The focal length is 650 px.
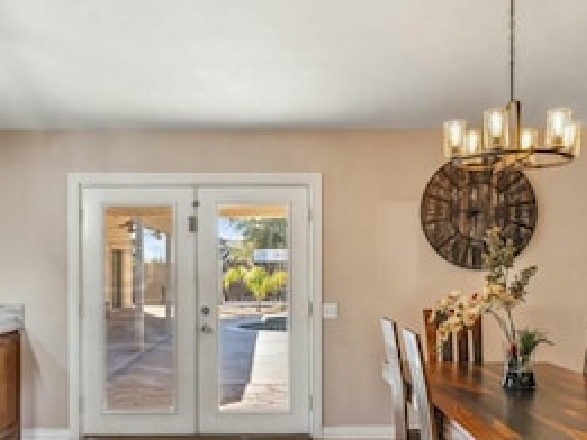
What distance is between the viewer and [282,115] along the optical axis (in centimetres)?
477

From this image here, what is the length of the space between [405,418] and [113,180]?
2.94 metres

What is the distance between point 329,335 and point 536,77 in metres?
2.32

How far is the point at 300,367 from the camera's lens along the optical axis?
501 cm

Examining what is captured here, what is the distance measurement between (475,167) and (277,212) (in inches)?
79.6

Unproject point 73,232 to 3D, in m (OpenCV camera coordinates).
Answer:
(-1.70, 0.10, 4.97)

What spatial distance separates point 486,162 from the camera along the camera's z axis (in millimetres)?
3228

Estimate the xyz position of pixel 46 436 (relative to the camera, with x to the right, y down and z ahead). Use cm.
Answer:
(-191, 168, 488)

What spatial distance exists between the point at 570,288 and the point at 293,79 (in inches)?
105

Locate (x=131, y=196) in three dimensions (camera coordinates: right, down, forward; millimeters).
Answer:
(-1260, -173, 5034)

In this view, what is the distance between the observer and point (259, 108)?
15.3ft

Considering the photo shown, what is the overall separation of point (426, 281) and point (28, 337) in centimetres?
309

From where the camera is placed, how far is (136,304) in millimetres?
4989

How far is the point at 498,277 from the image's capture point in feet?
10.6

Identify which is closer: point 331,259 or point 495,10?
point 495,10

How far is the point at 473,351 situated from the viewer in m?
4.00

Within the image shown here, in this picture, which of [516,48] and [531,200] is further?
[531,200]

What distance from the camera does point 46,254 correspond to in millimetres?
4970

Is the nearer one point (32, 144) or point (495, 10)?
point (495, 10)

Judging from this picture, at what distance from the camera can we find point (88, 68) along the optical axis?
13.5ft

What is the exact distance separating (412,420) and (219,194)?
2.25 meters
